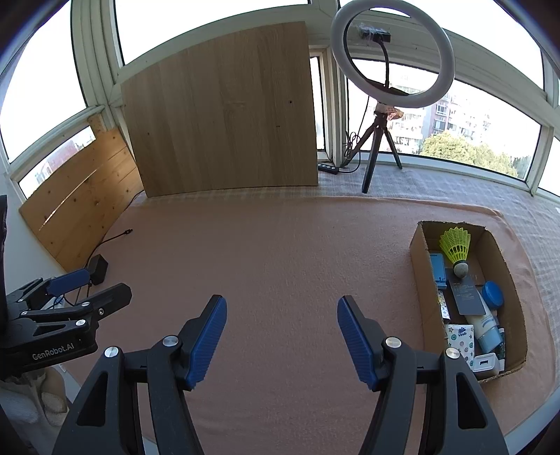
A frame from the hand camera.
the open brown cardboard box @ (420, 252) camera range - 282 millimeters
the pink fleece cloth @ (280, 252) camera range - 378 millimeters
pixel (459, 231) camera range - 267 millimeters
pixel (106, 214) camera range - 518 millimeters
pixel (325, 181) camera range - 520 millimeters
